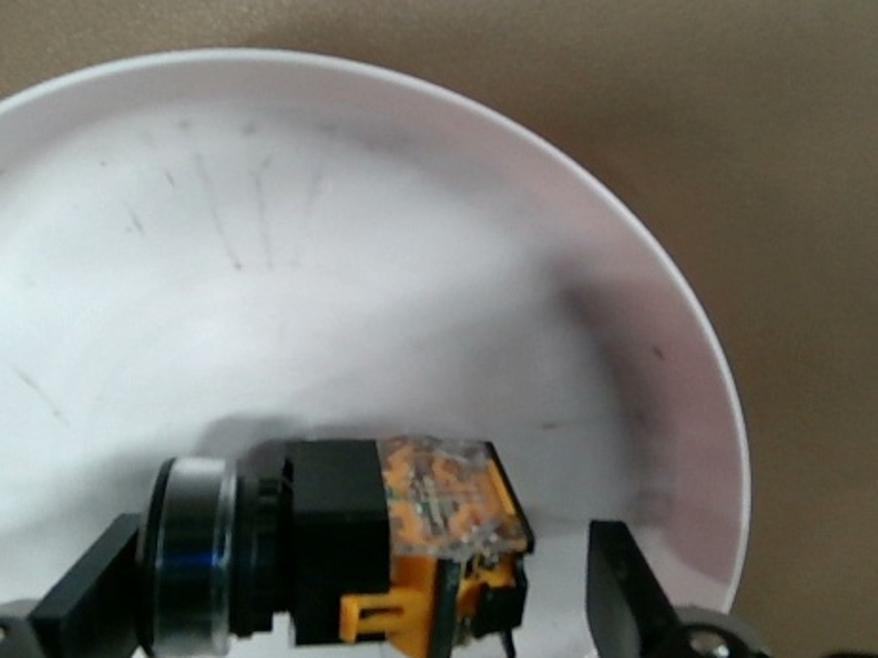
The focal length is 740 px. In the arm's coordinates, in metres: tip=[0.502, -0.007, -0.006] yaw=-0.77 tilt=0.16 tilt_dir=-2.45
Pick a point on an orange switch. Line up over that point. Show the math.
Orange switch: pixel (385, 526)
Going straight down, the gripper lands at: (379, 537)
Gap right in the picture ≈ 0.004 m
Gap up in the picture ≈ 0.025 m
Picture right, in the arm's axes = (cos(yaw), sin(yaw)) = (cos(-0.77), sin(-0.77)) = (0.718, -0.696)
Picture up, in the arm's axes = (-sin(yaw), cos(yaw)) = (0.696, 0.718)
Move = gap right × picture right + gap up × picture up = 0.004 × (0.718, -0.696) + 0.025 × (0.696, 0.718) = (0.020, 0.015) m
Target = tip + move = (0.502, -0.007) + (0.020, 0.015) = (0.522, 0.008) m
Length of the move = √(0.020² + 0.015²) = 0.025 m
Lined up to begin with (within 0.02 m)? 0.025 ≥ 0.02, so no
